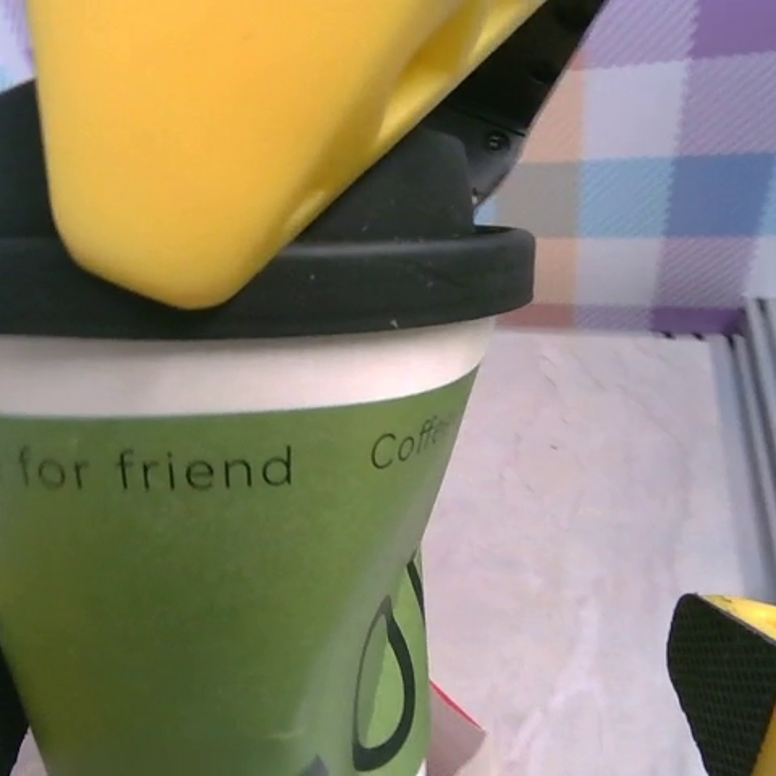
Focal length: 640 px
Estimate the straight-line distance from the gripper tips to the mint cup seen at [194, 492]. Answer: 0.041 meters.
